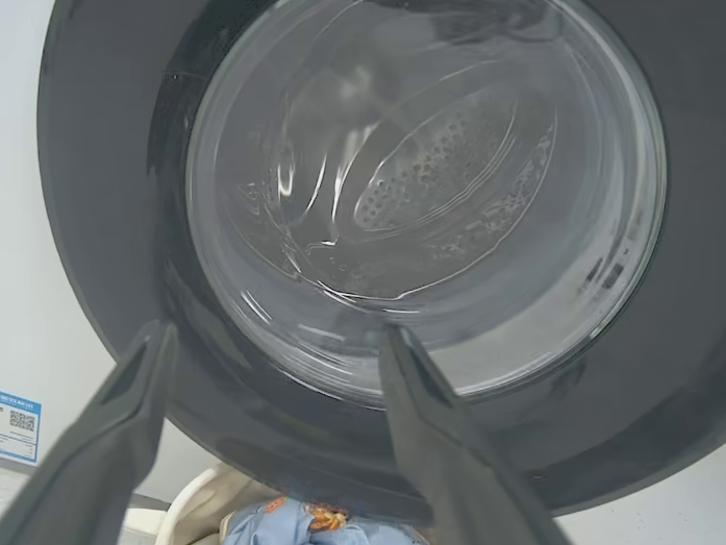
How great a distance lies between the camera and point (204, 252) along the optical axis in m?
0.398

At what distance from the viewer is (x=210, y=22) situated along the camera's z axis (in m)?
0.299

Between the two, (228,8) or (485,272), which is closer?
(228,8)

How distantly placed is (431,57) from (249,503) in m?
0.425

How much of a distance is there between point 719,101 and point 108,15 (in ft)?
1.186

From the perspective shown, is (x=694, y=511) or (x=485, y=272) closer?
(x=485, y=272)

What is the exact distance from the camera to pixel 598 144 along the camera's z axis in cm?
38.1

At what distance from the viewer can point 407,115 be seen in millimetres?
384

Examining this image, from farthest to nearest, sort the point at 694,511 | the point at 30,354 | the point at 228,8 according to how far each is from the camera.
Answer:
the point at 694,511 → the point at 30,354 → the point at 228,8

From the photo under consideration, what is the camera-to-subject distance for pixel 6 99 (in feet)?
1.013

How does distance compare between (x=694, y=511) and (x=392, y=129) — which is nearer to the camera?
(x=392, y=129)

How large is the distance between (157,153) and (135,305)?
0.118m

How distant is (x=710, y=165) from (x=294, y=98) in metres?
0.272

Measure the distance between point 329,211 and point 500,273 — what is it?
0.518ft

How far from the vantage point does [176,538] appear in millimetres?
436

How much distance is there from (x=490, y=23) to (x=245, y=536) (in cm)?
43.3

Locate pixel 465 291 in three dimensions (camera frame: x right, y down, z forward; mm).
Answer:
(89, 18, 472)

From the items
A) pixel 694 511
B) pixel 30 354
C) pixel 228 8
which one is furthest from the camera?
pixel 694 511

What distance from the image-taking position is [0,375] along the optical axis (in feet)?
1.520

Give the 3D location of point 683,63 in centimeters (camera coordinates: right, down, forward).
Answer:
(18.9, -12.4, 32.6)

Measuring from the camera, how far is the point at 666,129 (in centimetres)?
35.3

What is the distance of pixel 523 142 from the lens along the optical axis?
0.396 m

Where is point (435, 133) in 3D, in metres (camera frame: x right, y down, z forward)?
(0.053, -0.103, 0.395)
